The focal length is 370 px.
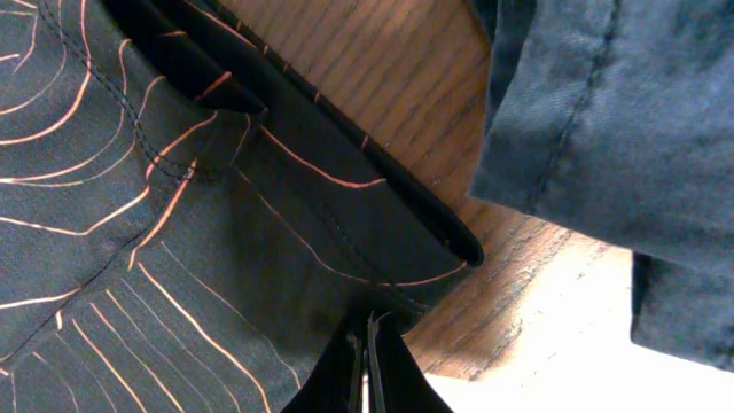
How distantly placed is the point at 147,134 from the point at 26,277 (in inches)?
2.83

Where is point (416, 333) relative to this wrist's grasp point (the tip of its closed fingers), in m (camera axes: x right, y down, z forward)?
(0.014, -0.002, 0.001)

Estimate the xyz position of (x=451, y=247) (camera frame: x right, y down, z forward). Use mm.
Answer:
(21, 10, 89)

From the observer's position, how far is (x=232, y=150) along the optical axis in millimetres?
97

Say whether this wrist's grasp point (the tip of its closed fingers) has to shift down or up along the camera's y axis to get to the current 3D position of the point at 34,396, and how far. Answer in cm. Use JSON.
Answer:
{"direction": "down", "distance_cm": 3.5}

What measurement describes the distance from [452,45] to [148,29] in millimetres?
77

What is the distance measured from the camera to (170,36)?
9.5 centimetres

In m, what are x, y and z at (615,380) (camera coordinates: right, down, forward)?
(0.060, 0.042, 0.088)

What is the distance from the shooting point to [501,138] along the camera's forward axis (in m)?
0.054

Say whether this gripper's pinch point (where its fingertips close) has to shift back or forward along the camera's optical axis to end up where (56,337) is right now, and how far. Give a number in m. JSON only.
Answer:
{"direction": "forward", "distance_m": 0.031}

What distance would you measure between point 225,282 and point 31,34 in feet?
0.290

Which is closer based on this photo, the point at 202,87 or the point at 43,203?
the point at 202,87

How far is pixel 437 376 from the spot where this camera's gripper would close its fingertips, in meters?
0.022

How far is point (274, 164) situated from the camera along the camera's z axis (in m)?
0.095

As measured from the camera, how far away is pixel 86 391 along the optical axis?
0.129 meters

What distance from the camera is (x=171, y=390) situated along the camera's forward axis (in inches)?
4.66

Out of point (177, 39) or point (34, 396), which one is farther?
point (34, 396)

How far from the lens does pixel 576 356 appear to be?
89 millimetres

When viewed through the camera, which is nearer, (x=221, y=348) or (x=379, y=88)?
(x=379, y=88)

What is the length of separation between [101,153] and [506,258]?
0.115 meters

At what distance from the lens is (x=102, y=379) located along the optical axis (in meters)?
0.126

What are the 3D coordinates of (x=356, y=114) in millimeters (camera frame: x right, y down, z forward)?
(-2, -22, 89)

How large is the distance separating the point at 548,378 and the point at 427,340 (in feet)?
0.101

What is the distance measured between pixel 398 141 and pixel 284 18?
0.131 ft

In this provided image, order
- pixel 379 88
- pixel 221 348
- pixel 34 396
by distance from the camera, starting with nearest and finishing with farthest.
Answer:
pixel 379 88 < pixel 221 348 < pixel 34 396

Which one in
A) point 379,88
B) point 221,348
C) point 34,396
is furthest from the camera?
point 34,396

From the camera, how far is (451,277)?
3.52 inches
